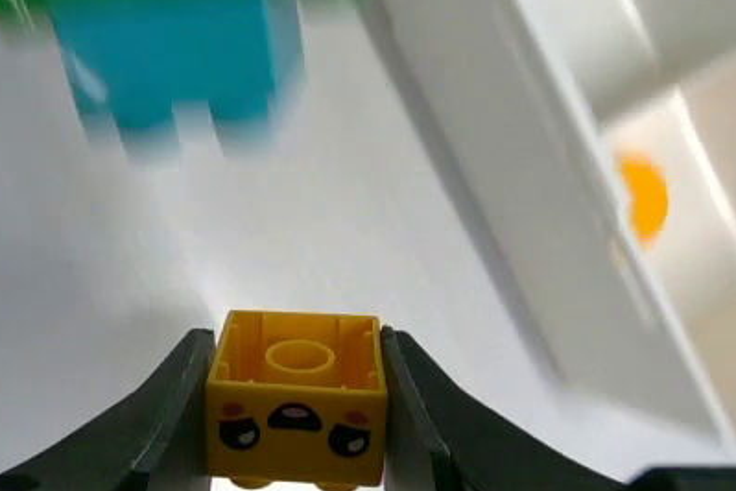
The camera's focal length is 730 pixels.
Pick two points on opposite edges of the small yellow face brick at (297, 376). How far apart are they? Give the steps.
True size ≈ 3.2 cm
Endpoints: (293, 481), (300, 315)
Size in the image = sqrt((300 - 293)^2 + (481 - 315)^2) = 166 px
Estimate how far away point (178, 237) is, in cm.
28.3
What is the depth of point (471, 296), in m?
0.316
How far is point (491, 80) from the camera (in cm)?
26.4
